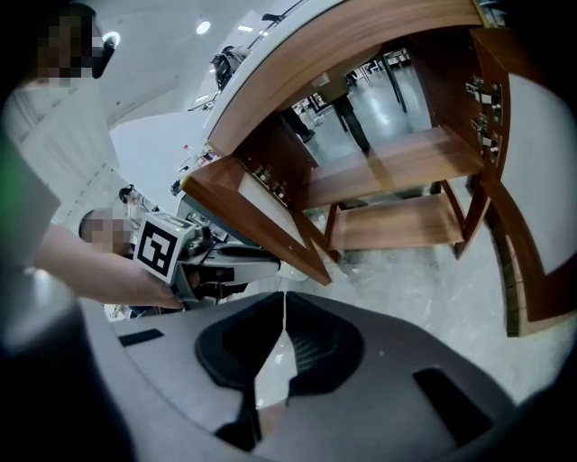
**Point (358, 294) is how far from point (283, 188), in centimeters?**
approx 56.3 cm

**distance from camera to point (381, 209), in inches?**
Point (381, 209) sits about 21.6 in away.

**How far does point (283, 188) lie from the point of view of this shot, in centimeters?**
Depth: 44.7 cm.

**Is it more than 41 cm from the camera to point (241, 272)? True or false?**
False

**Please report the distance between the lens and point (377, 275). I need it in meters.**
Somewhere near 0.537 m.

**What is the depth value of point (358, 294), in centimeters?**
Roughly 54.9 cm from the viewpoint.

